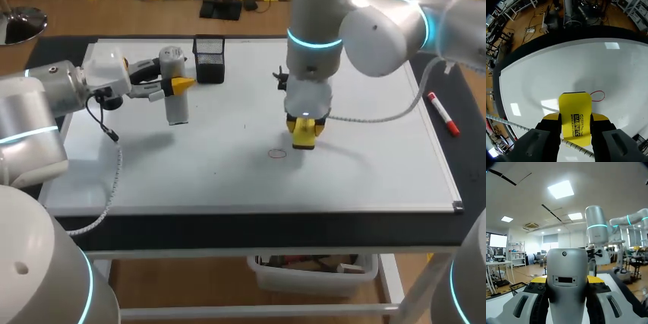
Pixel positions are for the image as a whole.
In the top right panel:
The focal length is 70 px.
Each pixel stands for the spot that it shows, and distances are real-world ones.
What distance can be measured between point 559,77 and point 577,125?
0.12m

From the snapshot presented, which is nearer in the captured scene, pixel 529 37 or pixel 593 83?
pixel 593 83

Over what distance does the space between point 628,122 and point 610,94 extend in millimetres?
139

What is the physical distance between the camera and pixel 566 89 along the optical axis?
172 millimetres

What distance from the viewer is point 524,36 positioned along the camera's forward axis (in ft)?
3.81

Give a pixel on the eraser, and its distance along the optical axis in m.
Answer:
(574,103), 0.095 m

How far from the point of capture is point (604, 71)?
0.523 ft

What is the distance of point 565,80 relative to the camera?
17.3 cm

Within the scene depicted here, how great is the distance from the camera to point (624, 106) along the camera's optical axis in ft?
0.48

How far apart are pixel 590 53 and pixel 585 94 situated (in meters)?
0.12

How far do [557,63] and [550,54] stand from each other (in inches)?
1.36

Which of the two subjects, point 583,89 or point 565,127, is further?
point 583,89

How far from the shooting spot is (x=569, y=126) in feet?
0.29

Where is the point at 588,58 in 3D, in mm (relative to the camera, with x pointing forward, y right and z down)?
(167, 53, -57)

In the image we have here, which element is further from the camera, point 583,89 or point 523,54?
point 523,54

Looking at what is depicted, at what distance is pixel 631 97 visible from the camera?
14.3 centimetres

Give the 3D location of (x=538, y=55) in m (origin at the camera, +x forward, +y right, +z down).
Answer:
(0.188, -0.085, -0.074)

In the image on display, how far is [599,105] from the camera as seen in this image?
0.16 meters
